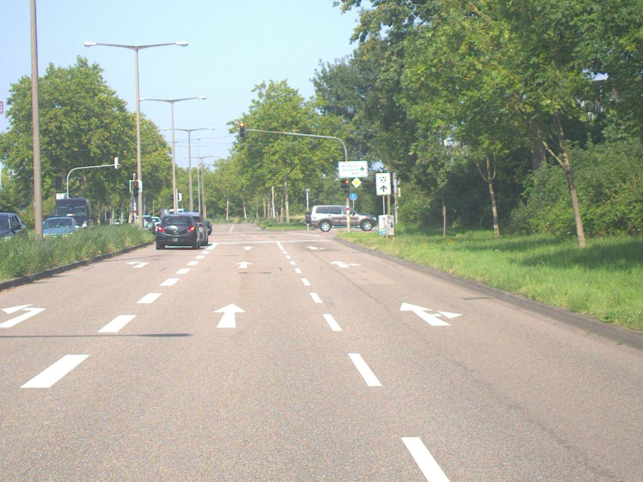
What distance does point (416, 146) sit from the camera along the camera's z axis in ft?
205

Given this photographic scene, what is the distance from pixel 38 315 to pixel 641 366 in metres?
9.92

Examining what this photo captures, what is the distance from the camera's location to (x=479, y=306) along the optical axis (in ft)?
77.0

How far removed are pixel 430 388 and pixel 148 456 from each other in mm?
4220

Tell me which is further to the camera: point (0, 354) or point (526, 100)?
point (526, 100)

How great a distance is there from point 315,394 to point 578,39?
48.5 feet

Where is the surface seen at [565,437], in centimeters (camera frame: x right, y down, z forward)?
(166, 133, 1003)

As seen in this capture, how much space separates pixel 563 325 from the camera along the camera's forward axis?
19.6 m

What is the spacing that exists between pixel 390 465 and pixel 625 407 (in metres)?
3.09

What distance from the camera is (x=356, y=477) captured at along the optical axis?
845 cm

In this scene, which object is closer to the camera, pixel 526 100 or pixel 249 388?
pixel 249 388

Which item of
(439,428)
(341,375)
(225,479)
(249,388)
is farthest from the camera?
(341,375)

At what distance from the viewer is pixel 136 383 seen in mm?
13107

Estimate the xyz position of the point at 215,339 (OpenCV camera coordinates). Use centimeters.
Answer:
(-127, 117, 1754)

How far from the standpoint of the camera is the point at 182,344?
16.9 meters

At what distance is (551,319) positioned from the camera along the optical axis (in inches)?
803

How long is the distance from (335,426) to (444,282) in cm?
2026

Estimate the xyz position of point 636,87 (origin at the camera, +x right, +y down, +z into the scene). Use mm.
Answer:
(5046, -2446, 23667)

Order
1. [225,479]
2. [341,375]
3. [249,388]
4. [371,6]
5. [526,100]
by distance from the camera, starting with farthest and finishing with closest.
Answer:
[371,6] > [526,100] > [341,375] > [249,388] > [225,479]

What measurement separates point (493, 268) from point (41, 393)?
725 inches

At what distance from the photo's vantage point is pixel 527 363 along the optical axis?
1490 cm

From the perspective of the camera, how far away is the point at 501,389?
12788mm

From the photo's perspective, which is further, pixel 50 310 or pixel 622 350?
pixel 50 310
